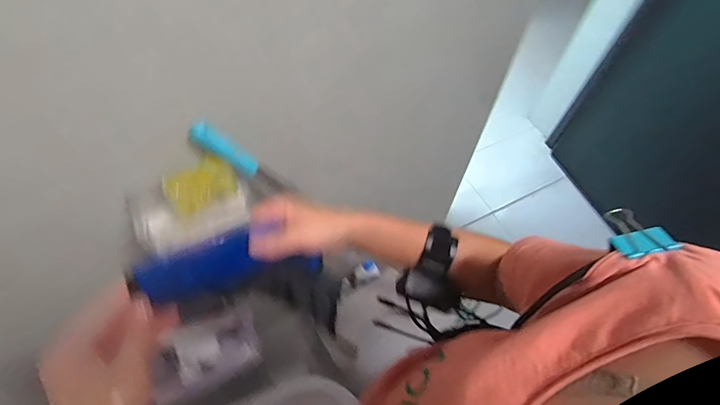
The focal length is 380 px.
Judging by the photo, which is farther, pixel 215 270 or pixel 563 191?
pixel 563 191

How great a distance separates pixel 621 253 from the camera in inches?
9.15

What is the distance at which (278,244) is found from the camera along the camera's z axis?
0.38 m

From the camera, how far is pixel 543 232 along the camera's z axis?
1.68 metres

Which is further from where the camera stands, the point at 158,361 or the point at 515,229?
the point at 515,229

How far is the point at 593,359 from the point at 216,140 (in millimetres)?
521

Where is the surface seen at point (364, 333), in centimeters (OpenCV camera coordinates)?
(1.6, 41.9, 119.9)

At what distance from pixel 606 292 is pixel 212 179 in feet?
1.70

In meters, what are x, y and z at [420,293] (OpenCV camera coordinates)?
(0.064, 0.098, 0.401)

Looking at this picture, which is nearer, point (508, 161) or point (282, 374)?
point (282, 374)

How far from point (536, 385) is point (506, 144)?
74.34 inches

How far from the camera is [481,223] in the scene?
1.68 m

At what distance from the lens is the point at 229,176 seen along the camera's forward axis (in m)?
0.58

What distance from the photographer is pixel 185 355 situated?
905 mm

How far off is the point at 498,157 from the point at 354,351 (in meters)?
1.30

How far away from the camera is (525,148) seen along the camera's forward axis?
1.92 meters

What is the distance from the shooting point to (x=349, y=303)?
3.938ft

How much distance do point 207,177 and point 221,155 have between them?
1.57 inches

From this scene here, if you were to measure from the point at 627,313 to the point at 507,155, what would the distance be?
1.89 meters

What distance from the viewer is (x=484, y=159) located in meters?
2.01

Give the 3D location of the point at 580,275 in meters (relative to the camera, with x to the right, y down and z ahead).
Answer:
(0.144, 0.047, 0.246)

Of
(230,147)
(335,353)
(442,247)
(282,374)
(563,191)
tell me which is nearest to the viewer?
(442,247)

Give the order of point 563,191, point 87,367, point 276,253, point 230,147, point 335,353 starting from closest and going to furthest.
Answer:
point 87,367 → point 276,253 → point 230,147 → point 335,353 → point 563,191
